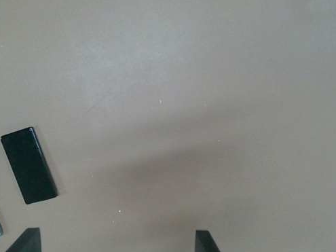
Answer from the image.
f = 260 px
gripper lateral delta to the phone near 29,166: left: 22 cm
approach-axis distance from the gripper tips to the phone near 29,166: 39 cm
